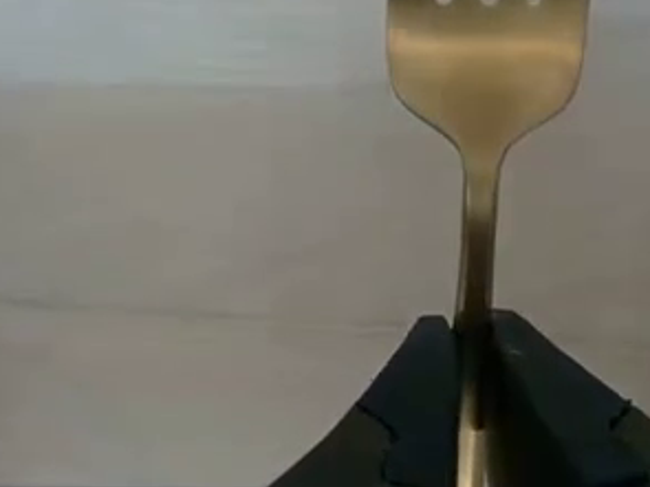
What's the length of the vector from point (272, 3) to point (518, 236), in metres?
about 0.062 metres

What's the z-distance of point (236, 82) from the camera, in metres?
about 0.133 metres

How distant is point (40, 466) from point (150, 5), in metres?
about 0.100 metres

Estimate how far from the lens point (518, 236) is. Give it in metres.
about 0.128 metres

